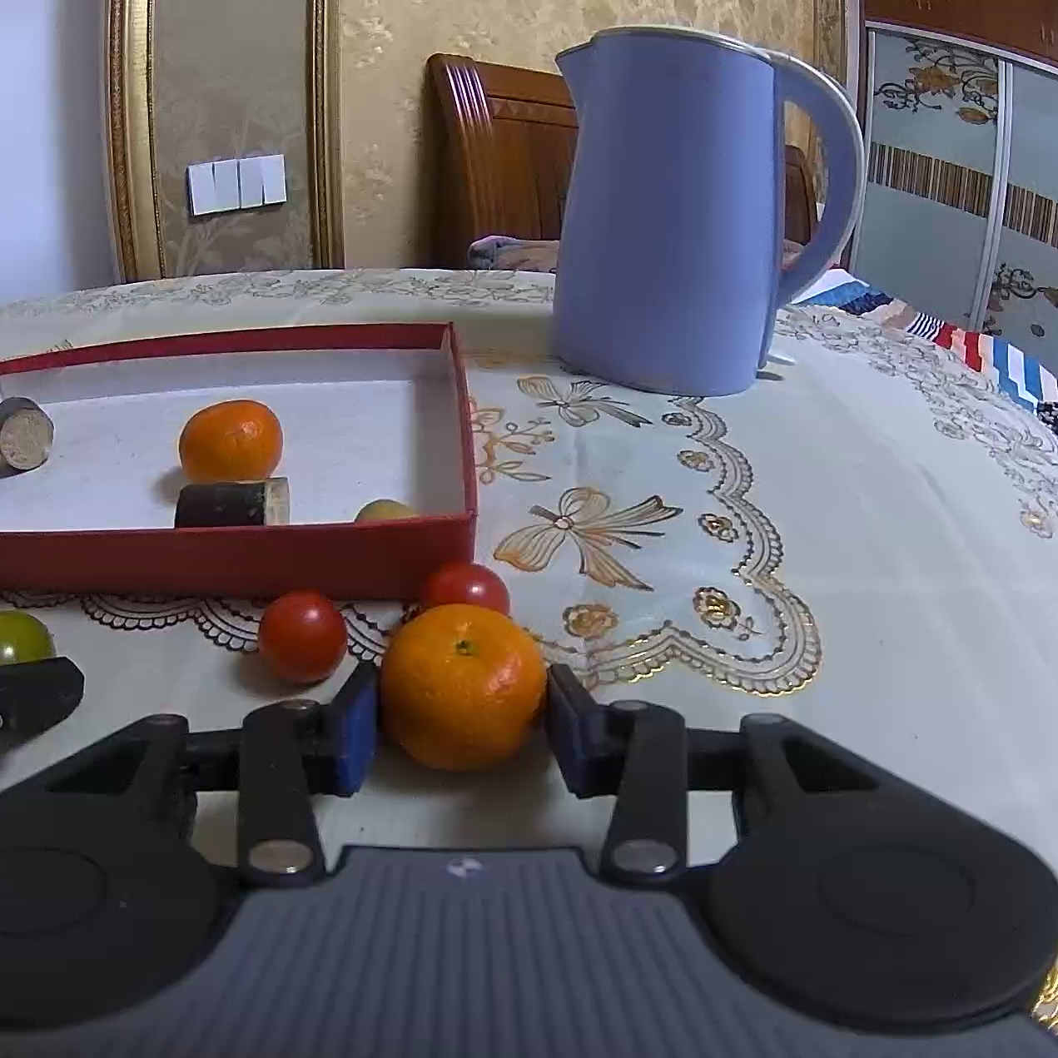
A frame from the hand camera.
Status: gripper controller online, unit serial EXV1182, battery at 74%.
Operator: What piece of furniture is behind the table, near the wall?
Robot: A brown wooden chair is behind the table, near the wall.
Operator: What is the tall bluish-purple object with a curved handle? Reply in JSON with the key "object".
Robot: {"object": "kettle or pitcher"}
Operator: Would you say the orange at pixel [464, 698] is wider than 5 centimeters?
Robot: no
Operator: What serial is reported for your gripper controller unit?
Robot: The reported unit serial is EXV1182.
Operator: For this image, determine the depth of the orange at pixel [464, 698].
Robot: 12.4 centimeters
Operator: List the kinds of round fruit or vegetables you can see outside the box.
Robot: Mandarin orange, red tomatoes, green round fruit
